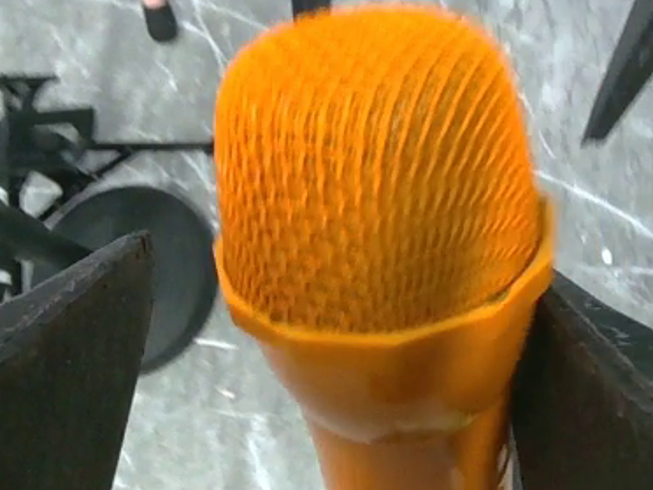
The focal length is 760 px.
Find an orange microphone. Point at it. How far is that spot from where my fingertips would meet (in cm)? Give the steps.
Where the fingertips would meet: pixel (323, 257), depth: about 14.9 cm
Orange microphone: pixel (385, 246), depth: about 9.9 cm
Ahead = object depth - fingertip depth = 9.9 - 14.9 = -5.0 cm
Right of the fingertips: about 1.0 cm
Down from the fingertips: about -0.7 cm
Straight-line distance = sqrt(ahead^2 + right^2 + down^2) = sqrt((-5.0)^2 + 1.0^2 + (-0.7)^2) = 5.1 cm
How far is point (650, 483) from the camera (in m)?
0.074
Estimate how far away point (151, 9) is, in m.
0.486
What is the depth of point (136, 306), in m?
0.139
